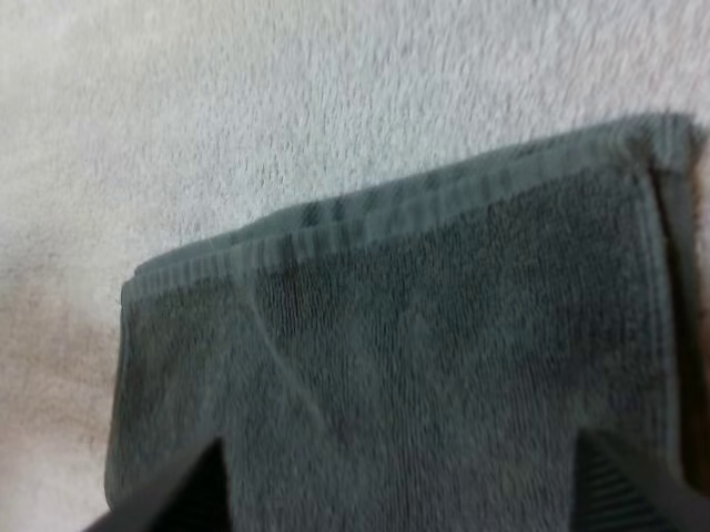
Operator: Along the viewing direction, how far away is the surface at (265,458)? Answer in a sentence.
Robot: The surface at (265,458) has a depth from the camera of 12.4 in.
Operator: Estimate the distance between the camera and the surface at (155,325). Answer in a sentence.
Robot: The surface at (155,325) appears at a camera distance of 15.0 in.
Operator: please estimate depth for the surface at (457,48)
Answer in a sentence.
Robot: The estimated depth of the surface at (457,48) from the camera is 10.3 in.
Operator: Between the surface at (516,24) and the surface at (2,165), how far is it? Answer in a sentence.
Robot: Measured point to point, the surface at (2,165) and the surface at (516,24) are 17.4 in apart.
Operator: Which of the two, the surface at (485,493) or the surface at (2,165), is further from the camera? Answer in a sentence.
Robot: Of the pair the surface at (485,493) and the surface at (2,165), the one farther out is the surface at (2,165).
Operator: At what distance from the camera does the surface at (627,282) appear? Answer in a sentence.
Robot: From where the picture was taken, the surface at (627,282) is about 8.4 in away.
Operator: need distance the surface at (155,325) to the surface at (485,493)
Answer in a sentence.
Robot: The real-world distance between the surface at (155,325) and the surface at (485,493) is approximately 8.6 in.
